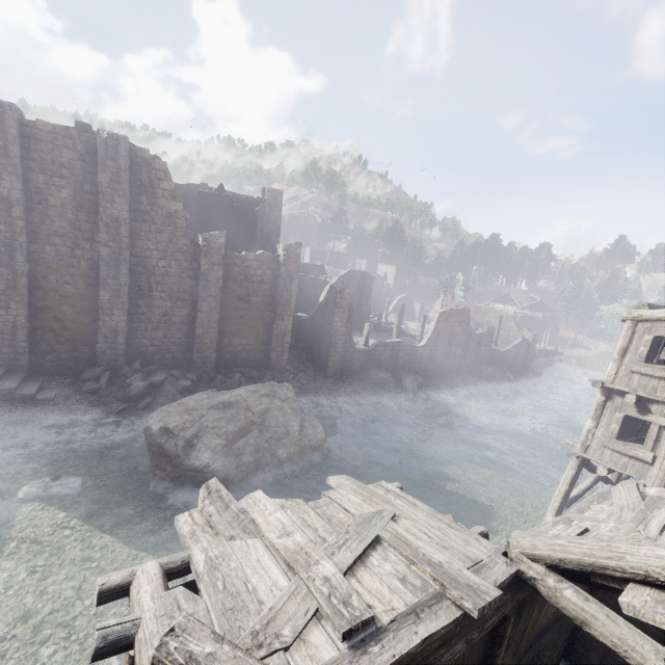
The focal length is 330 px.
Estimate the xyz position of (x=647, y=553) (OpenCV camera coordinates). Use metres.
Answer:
(3.69, 2.58, 3.89)

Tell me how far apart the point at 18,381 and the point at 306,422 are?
14237 mm

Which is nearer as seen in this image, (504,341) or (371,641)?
(371,641)

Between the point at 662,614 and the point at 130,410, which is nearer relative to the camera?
the point at 662,614

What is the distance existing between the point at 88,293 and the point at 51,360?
4104 mm

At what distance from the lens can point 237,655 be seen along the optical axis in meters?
2.83

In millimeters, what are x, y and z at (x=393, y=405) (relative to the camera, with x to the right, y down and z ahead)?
(4693, 5656, 25672)

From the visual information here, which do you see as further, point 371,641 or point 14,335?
point 14,335

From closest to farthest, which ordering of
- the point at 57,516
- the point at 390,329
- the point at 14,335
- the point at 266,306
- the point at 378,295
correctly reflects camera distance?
1. the point at 57,516
2. the point at 14,335
3. the point at 266,306
4. the point at 390,329
5. the point at 378,295

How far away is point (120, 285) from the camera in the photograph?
18297mm

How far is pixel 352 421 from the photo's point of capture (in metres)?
22.3

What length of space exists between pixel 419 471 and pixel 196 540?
1550 centimetres

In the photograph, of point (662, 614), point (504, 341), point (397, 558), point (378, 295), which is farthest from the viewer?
point (378, 295)

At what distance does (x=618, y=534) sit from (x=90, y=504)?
1499 cm

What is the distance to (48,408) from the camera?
628 inches

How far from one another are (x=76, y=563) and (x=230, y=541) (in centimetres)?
858

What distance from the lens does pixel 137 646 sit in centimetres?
341

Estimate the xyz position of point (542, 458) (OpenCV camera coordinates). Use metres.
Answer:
(13.95, 8.37, 22.05)

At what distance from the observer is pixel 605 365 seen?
5309cm

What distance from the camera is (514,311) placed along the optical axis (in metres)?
68.2

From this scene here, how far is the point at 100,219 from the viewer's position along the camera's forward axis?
56.4 feet

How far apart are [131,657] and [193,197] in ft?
93.5

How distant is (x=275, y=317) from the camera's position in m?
22.9
